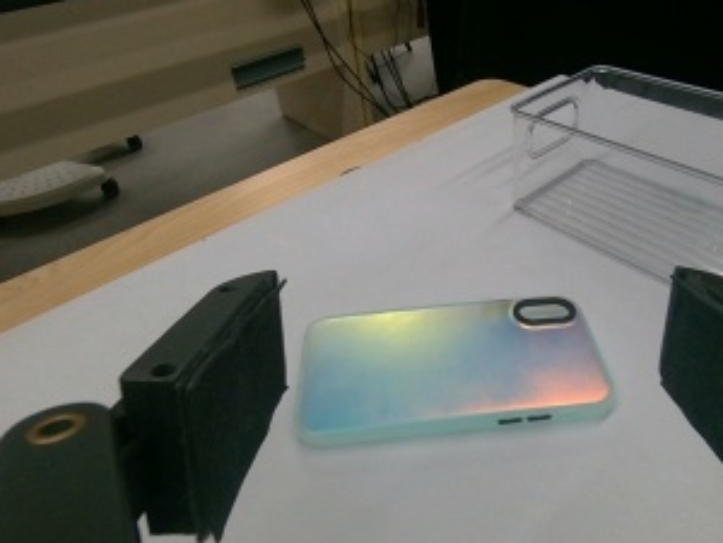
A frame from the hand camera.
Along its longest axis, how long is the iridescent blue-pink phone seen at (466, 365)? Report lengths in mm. ~147 mm
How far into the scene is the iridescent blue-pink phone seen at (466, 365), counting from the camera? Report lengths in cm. ~25.6 cm
